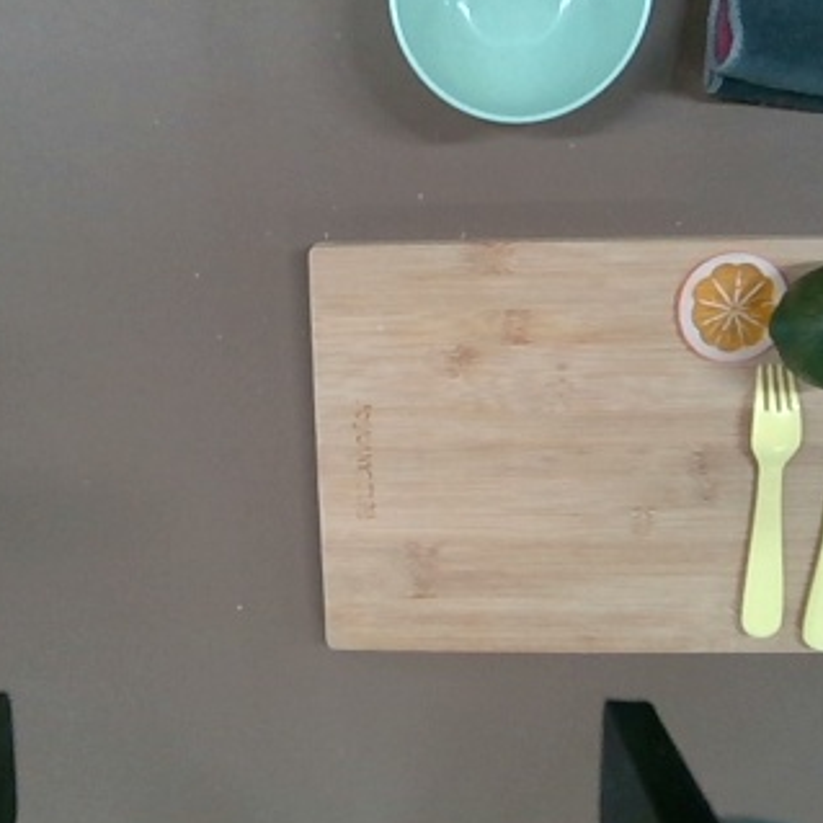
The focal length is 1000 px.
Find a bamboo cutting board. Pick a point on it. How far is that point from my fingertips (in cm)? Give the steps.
Where the fingertips would meet: at (317, 724), depth ≈ 16.4 cm
Bamboo cutting board: at (620, 442), depth ≈ 54.7 cm
Forward = object depth − fingertip depth = 54.7 − 16.4 = 38.3 cm
Right of the fingertips ≈ 14.1 cm
Down from the fingertips ≈ -1.5 cm
Straight-line distance = √(forward² + right² + down²) = √(38.3² + 14.1² + (-1.5)²) = 40.8 cm
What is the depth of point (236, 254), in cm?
54.9
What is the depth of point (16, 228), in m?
0.55
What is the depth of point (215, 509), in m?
0.59
